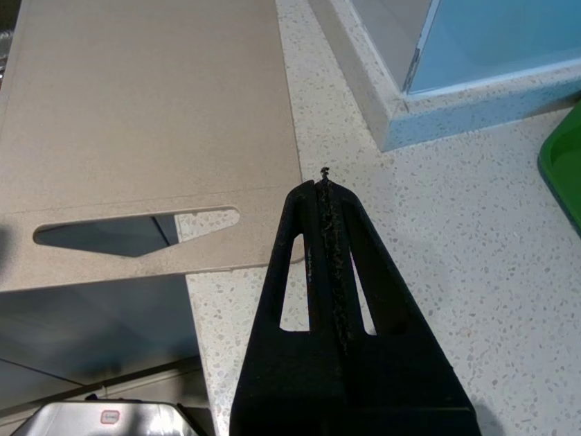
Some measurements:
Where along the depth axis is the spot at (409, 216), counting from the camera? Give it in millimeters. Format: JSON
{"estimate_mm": 322}
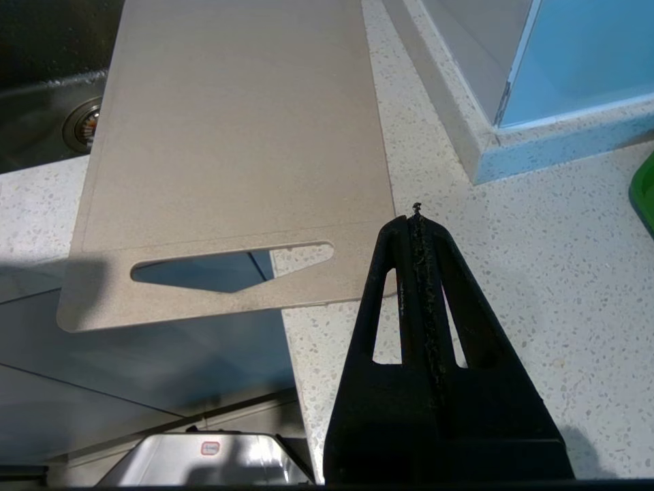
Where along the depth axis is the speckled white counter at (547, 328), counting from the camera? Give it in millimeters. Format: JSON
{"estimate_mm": 276}
